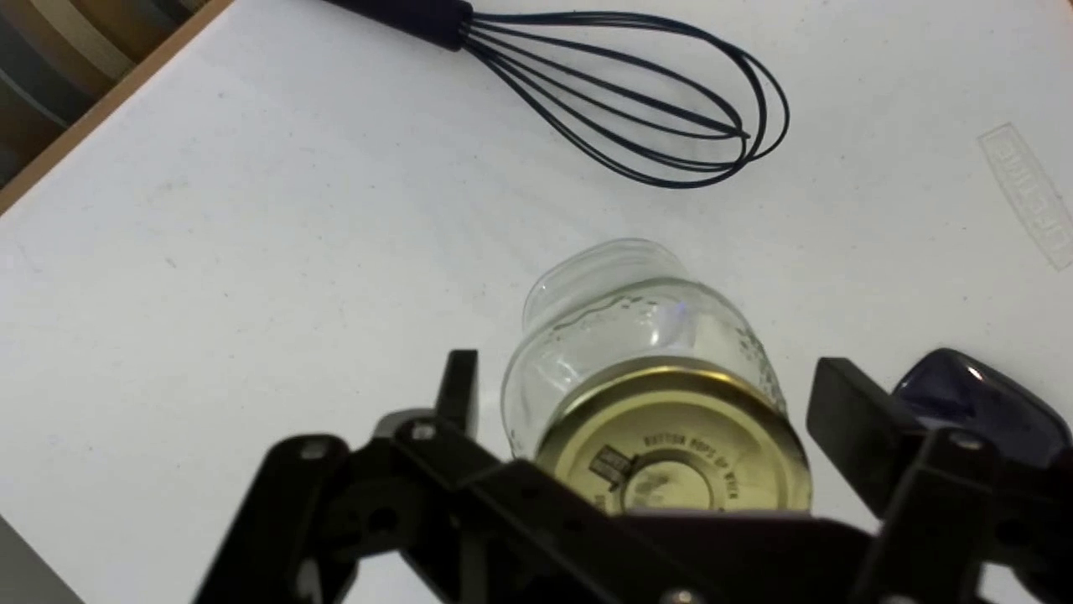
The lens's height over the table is 0.309 m.
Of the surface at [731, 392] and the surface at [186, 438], the surface at [186, 438] is lower.
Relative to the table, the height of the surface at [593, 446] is 0.174 m.
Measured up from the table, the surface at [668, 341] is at 0.160 m.
